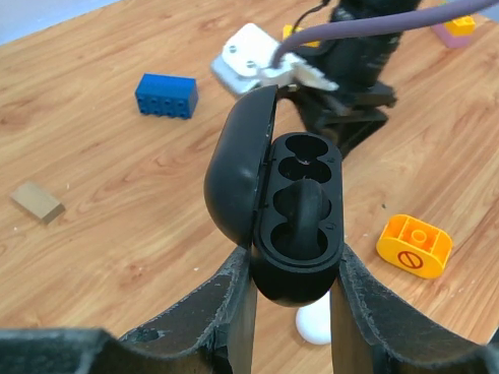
[request] Could you tell me the width of the blue brick?
1. 3.0 centimeters 2. 2.0 centimeters 3. 4.6 centimeters 4. 1.3 centimeters
[reply] 3.
[request] How long would the blue brick be if I held it up to a ruler?
1. 2.1 centimeters 2. 1.2 centimeters 3. 3.9 centimeters 4. 7.1 centimeters
[reply] 4.
